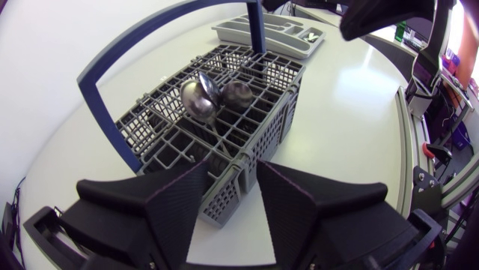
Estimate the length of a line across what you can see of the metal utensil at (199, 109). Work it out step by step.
Real size ≈ 2.1 cm
Endpoints: (192, 115), (212, 102)
Size in pixels = sqrt((212 - 192)^2 + (115 - 102)^2) = 24 px
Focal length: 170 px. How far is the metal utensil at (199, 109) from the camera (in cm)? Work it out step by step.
Distance = focal length * real size / size in pixels = 170 * 2.1 / 24 = 14.9 cm
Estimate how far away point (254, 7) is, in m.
0.183
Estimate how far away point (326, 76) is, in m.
0.384
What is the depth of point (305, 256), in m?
0.040
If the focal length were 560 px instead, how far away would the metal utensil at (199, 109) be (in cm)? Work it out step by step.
Distance = focal length * real size / size in pixels = 560 * 2.1 / 24 = 49.0 cm
